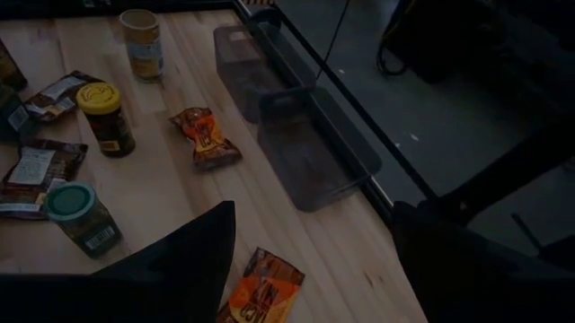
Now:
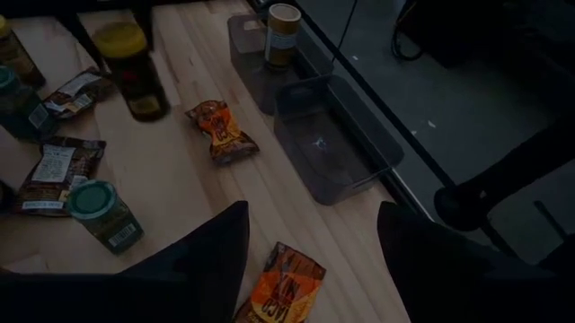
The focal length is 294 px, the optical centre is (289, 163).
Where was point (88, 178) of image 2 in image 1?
[67, 181]
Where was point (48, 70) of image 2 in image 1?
[31, 73]
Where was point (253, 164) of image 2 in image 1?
[236, 171]
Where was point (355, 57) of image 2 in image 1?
[341, 71]
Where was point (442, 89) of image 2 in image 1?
[425, 103]
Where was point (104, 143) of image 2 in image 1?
[86, 146]
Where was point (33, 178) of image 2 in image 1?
[10, 180]
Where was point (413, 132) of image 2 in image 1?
[397, 144]
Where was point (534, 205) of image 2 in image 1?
[511, 217]
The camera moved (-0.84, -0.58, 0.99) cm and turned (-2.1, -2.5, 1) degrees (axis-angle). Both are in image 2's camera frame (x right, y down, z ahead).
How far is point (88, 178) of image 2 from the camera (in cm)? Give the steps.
In image 1: (67, 181)
Lens distortion: small
With the camera's turn undone = (67, 181) rotated by (2.1, 2.5, -1) degrees = (87, 173)
Shift in y = 173 - 178 = -5 px, too small to triangulate
Depth by eye: about 40.3 cm
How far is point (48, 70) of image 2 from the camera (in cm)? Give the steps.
In image 1: (31, 73)
Lens distortion: small
With the camera's turn undone = (31, 73) rotated by (2.1, 2.5, -1) degrees = (49, 69)
Shift in x = 49 - 48 = 1 px, too small to triangulate
Depth by eye: about 50.0 cm
